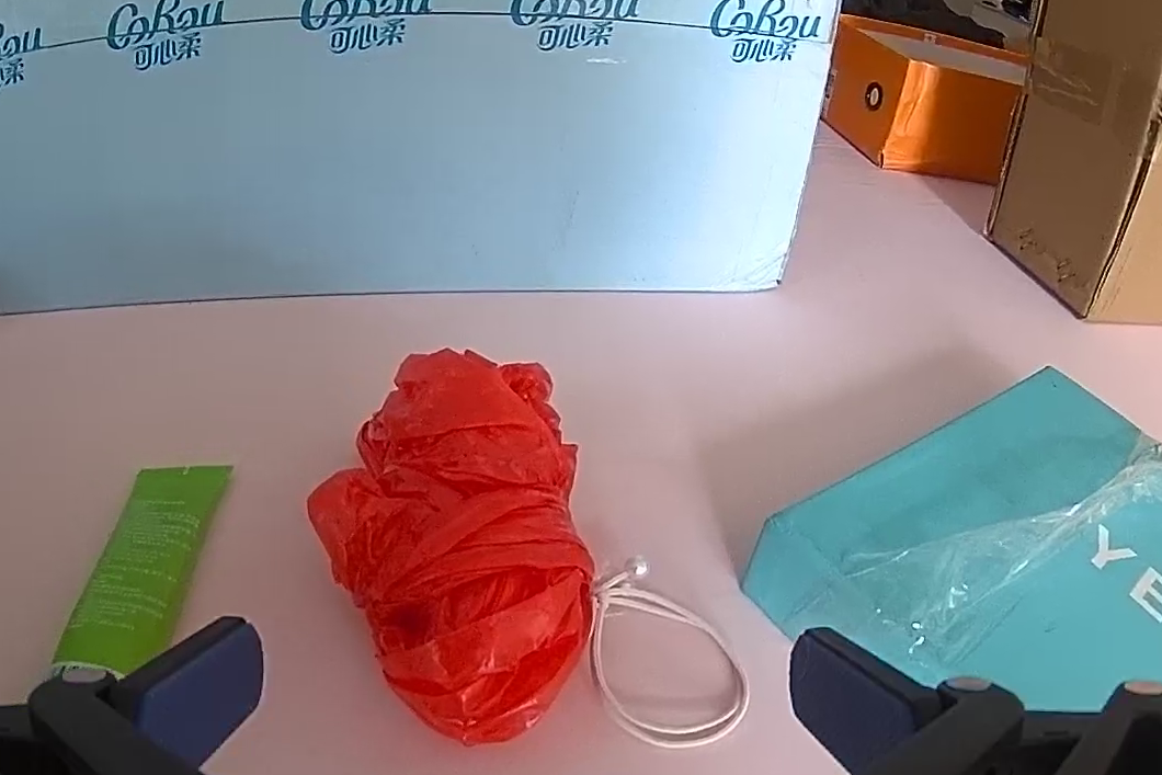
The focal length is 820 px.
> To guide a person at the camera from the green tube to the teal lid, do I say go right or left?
right
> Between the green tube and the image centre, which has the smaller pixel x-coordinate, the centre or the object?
the object
